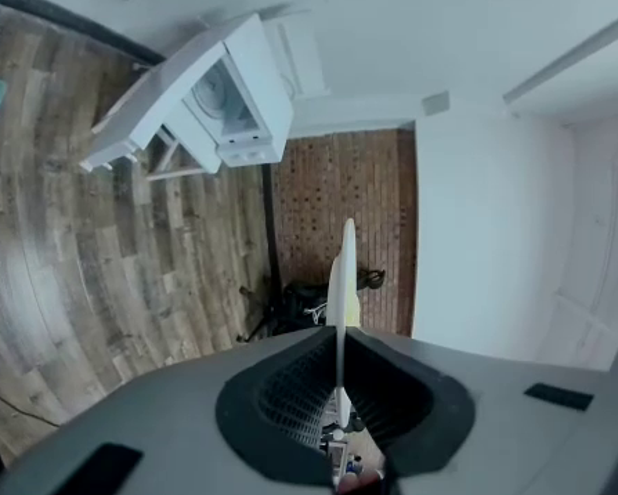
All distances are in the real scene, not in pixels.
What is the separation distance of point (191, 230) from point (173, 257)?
0.200 meters

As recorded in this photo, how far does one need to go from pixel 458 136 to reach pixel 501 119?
1.552ft

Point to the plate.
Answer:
(343, 288)

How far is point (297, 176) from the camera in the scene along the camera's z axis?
6.201 ft

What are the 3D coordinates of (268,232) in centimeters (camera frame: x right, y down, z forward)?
(-40.0, -14.2, 207.4)

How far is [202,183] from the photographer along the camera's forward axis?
4.036 ft

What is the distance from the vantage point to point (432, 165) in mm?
1427

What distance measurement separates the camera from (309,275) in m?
2.109

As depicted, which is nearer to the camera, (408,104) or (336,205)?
(408,104)

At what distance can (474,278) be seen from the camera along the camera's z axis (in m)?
1.552

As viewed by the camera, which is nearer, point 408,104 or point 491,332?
point 408,104

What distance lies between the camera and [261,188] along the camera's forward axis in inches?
76.76

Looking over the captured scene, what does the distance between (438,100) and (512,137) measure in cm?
79.4

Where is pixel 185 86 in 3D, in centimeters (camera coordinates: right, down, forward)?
(-21.8, -26.4, 27.3)

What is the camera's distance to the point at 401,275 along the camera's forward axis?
1.882 m

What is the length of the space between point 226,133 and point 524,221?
234.5 centimetres

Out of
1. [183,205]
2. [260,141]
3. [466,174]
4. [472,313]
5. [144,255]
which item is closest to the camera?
[260,141]

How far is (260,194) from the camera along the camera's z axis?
194.1cm
